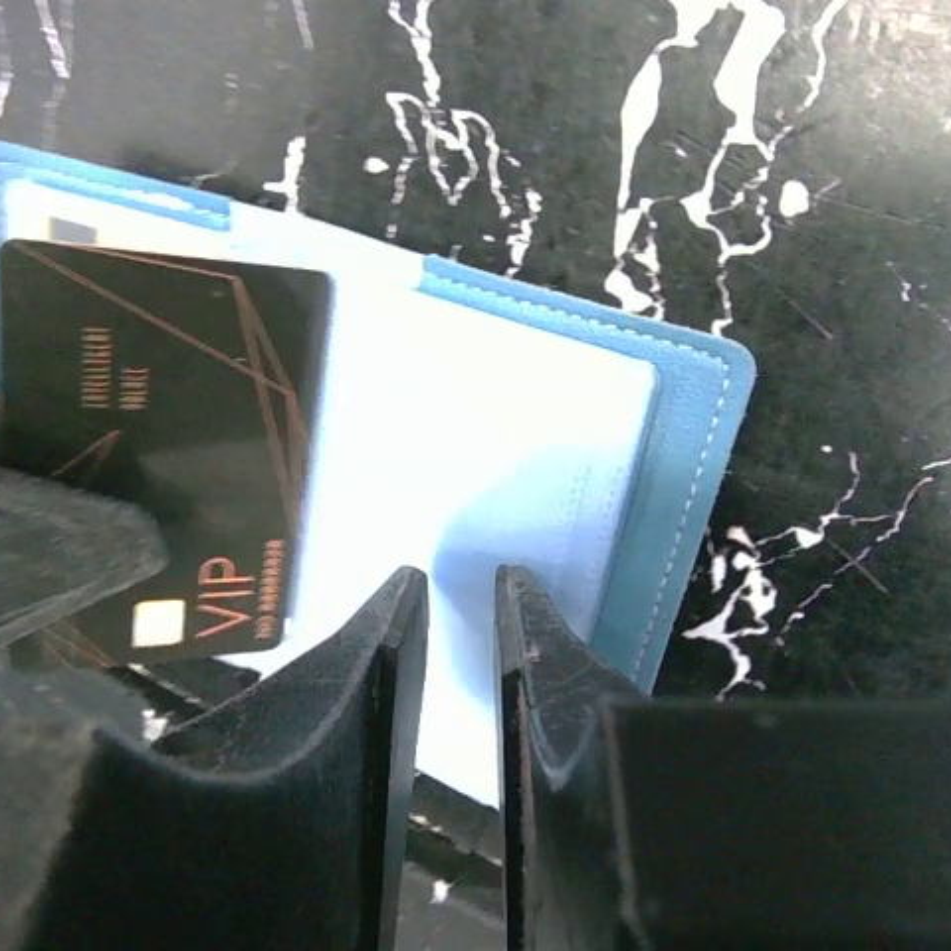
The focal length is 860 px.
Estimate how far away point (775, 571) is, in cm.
14.0
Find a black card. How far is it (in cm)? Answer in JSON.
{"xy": [163, 347], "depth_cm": 15.7}
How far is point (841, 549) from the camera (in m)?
0.134
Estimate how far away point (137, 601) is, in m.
0.173
